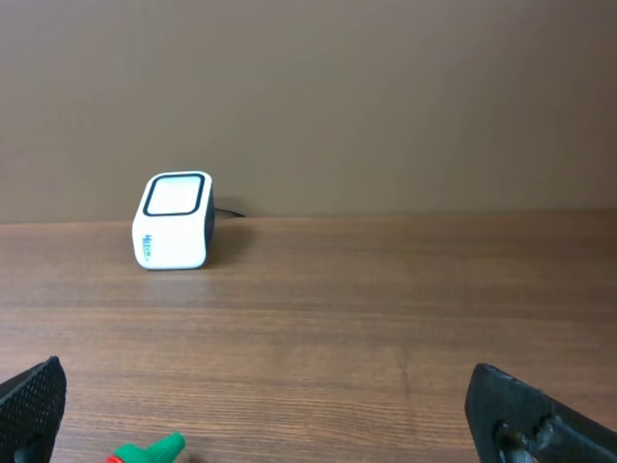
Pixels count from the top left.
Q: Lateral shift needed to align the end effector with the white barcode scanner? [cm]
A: left by 11
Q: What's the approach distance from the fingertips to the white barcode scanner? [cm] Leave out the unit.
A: 39
